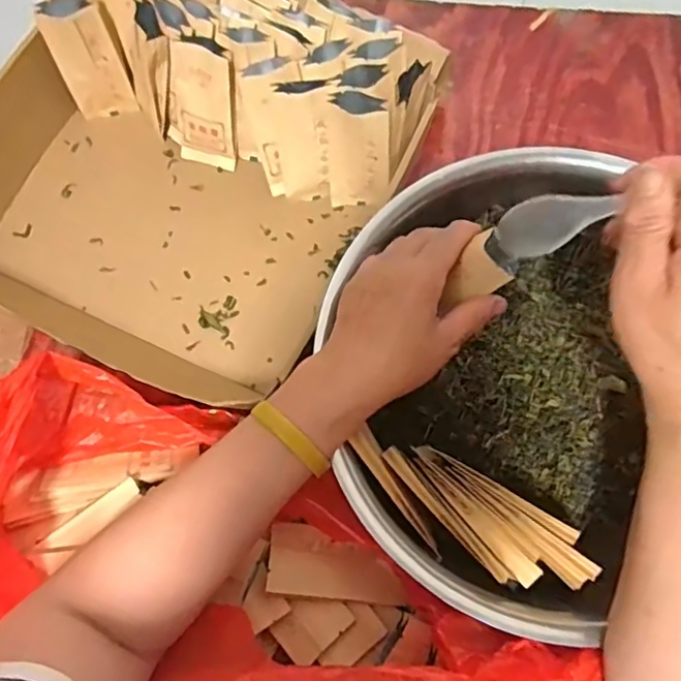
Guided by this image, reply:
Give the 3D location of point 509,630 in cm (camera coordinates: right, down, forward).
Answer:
(10.4, 17.8, 35.1)

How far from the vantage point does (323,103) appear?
1.507ft

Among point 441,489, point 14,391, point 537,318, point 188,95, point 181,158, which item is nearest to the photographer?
point 14,391

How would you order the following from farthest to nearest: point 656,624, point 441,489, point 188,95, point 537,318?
1. point 188,95
2. point 537,318
3. point 441,489
4. point 656,624

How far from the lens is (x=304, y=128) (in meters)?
0.48

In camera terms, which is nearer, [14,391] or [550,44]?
[14,391]

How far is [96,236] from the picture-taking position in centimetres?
53.2

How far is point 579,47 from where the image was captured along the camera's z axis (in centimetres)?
59.5

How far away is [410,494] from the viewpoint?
396 millimetres

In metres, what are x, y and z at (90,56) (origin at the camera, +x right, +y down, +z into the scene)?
(-0.208, -0.236, 0.510)

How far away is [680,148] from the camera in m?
0.56

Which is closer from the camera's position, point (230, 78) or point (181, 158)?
point (230, 78)

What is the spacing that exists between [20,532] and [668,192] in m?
0.46

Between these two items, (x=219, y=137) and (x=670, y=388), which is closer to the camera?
(x=670, y=388)

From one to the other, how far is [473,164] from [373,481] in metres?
0.24

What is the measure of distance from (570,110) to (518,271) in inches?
8.70

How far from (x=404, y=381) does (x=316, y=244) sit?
0.706 ft

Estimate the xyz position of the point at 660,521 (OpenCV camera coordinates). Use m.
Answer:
(0.170, 0.096, 0.306)

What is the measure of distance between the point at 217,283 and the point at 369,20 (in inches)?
9.77

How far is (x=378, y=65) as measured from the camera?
0.47 metres

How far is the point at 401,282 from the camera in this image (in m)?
0.34

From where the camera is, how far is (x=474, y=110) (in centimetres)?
57.7

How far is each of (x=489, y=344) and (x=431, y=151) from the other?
0.22 metres
